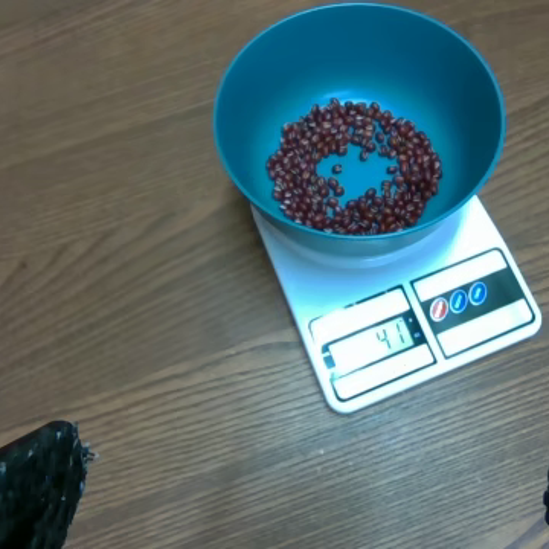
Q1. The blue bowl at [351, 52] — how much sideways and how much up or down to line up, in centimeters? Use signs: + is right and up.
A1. (1.8, 6.0)

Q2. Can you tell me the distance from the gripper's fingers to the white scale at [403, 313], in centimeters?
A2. 23.4

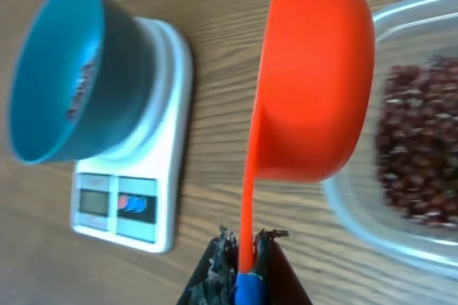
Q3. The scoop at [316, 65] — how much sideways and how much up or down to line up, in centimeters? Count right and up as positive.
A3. (1.5, 3.9)

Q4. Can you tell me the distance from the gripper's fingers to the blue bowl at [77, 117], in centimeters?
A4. 24.9

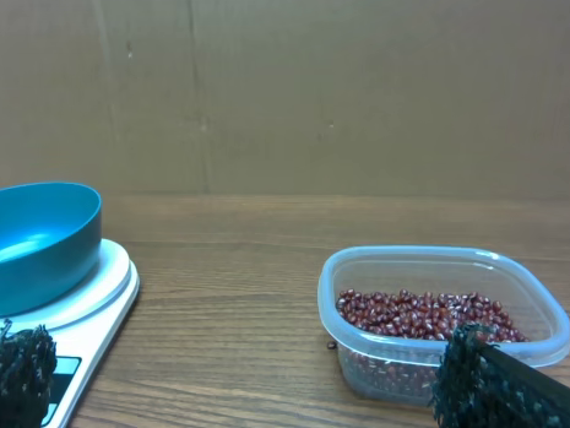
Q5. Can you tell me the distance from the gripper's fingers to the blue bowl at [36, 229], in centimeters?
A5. 41.8

